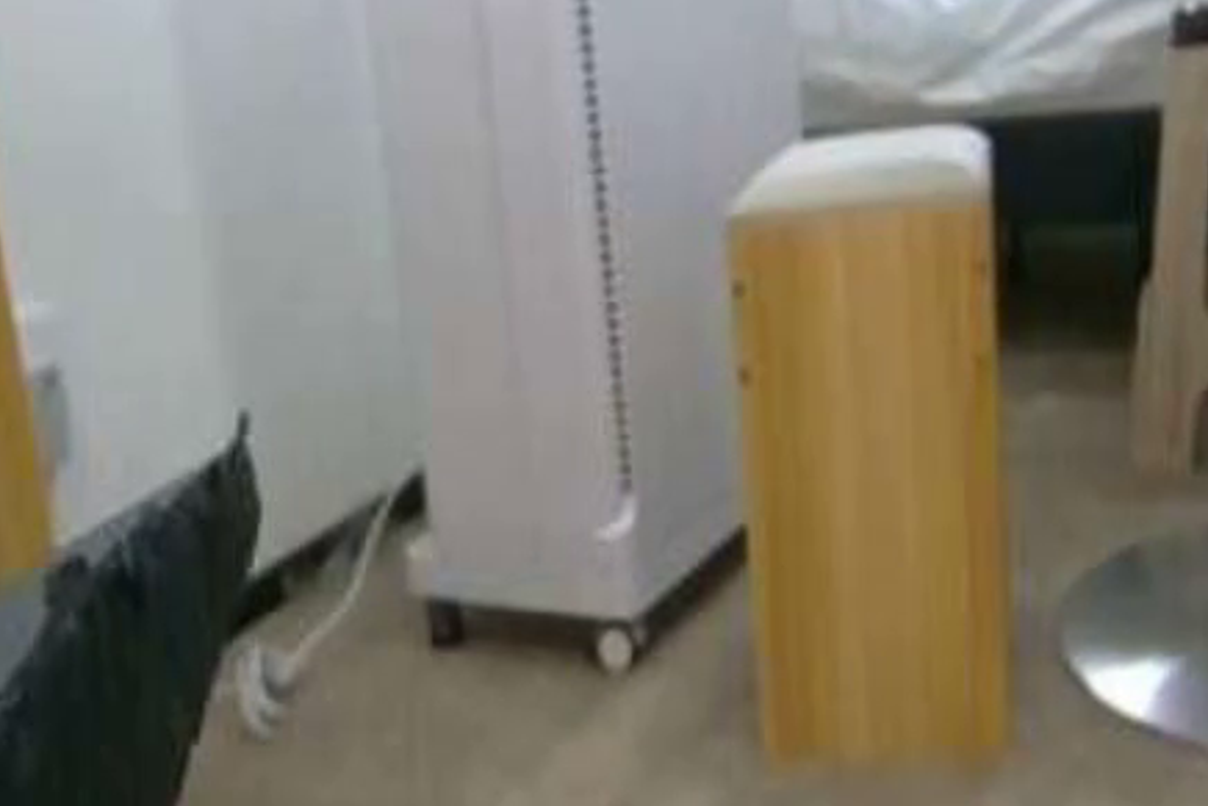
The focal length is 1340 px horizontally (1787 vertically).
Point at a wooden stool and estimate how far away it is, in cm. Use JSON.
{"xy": [865, 450], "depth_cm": 117.0}
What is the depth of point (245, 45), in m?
1.711
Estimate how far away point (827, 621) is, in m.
1.214
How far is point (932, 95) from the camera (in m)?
2.323
